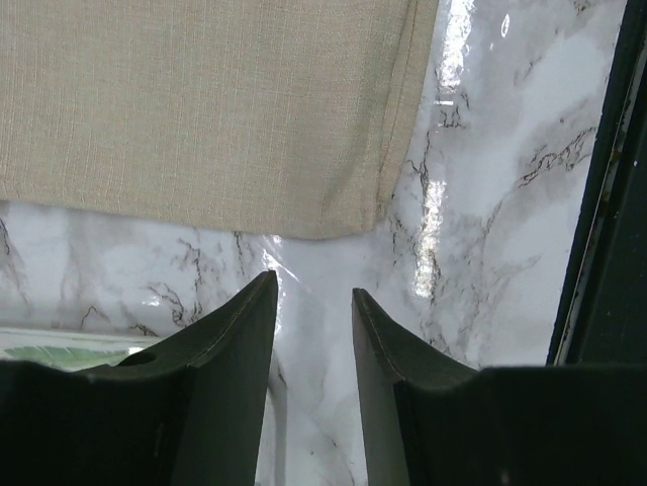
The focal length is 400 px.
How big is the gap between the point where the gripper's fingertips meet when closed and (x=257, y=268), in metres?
0.066

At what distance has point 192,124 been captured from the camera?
19.1cm

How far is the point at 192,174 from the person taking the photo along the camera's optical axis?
0.644 feet

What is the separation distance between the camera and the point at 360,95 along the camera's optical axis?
185 mm

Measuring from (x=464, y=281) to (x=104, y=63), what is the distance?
8.13 inches

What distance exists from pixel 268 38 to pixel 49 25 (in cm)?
10.2

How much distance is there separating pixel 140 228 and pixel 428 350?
17.0cm

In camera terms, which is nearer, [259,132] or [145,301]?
[259,132]

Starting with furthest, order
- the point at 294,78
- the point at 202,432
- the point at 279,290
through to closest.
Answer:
1. the point at 279,290
2. the point at 294,78
3. the point at 202,432

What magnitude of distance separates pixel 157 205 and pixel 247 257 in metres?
0.052

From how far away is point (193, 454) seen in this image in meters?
0.067

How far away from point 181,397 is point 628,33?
22.9 cm

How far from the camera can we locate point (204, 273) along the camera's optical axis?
0.209 metres

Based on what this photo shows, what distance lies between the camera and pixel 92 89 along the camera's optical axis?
0.188 meters

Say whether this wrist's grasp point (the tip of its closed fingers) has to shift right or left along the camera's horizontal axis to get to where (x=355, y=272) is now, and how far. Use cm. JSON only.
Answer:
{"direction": "right", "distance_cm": 2.1}

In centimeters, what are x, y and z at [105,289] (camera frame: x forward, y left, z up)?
(21.2, 11.9, -2.2)

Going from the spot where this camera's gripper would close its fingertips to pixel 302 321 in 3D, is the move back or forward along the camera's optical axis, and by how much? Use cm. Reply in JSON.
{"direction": "forward", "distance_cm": 6.4}

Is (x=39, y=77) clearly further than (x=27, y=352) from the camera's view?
No

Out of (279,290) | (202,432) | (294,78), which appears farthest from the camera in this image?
(279,290)

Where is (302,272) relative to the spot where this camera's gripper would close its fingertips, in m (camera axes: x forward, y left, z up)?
(0.058, 0.006, 0.006)

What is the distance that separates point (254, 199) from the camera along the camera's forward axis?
198mm

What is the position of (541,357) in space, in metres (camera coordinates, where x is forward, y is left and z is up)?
(0.215, -0.118, -0.060)

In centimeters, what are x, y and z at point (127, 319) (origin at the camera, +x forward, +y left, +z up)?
(21.6, 10.9, -3.9)

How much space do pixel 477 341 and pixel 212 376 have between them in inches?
6.82

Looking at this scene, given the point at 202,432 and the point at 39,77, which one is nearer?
the point at 202,432

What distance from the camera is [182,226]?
7.98 inches

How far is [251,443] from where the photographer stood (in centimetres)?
11.4
